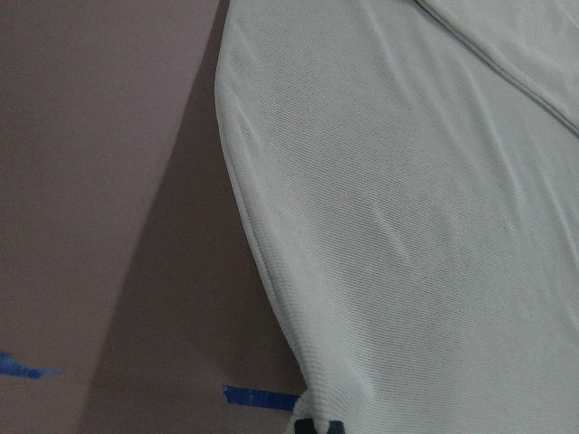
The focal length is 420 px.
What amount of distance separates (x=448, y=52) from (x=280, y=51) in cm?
17.3

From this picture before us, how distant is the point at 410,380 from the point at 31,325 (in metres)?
0.256

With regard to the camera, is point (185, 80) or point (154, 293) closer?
point (154, 293)

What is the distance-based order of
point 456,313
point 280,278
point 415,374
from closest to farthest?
point 280,278, point 415,374, point 456,313

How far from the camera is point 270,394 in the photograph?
0.269 meters

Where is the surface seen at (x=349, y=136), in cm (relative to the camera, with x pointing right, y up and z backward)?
(4.5, 6.3, -32.0)

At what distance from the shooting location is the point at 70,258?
0.228 m

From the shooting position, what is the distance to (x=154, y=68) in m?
0.259

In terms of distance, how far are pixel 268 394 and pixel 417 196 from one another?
0.192m

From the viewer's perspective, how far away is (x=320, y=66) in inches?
12.38

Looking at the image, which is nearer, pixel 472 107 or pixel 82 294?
pixel 82 294

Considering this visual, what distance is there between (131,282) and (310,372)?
122 mm

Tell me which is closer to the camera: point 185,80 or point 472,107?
point 185,80

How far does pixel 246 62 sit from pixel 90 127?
4.36 inches

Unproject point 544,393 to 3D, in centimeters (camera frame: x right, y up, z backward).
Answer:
(23.6, -16.2, -38.9)

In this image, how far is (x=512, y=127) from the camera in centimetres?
41.0

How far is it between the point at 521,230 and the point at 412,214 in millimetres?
136

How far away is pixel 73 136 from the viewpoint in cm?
23.5

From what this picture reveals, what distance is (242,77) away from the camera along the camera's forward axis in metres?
0.284

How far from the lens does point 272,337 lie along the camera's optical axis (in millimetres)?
274

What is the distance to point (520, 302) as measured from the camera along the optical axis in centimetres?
38.8

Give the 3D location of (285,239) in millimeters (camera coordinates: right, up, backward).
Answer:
(-3, -13, -285)

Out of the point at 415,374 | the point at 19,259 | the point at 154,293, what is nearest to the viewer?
the point at 19,259
